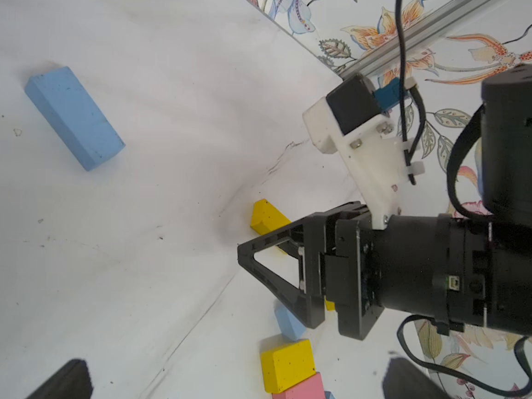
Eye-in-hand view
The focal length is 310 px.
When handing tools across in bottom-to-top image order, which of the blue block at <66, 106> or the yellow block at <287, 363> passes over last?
The blue block
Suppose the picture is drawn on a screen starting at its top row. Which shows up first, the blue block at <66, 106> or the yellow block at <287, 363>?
The blue block
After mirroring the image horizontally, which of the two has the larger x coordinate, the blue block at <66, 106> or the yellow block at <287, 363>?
The blue block
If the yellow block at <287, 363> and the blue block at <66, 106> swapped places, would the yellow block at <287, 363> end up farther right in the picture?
No
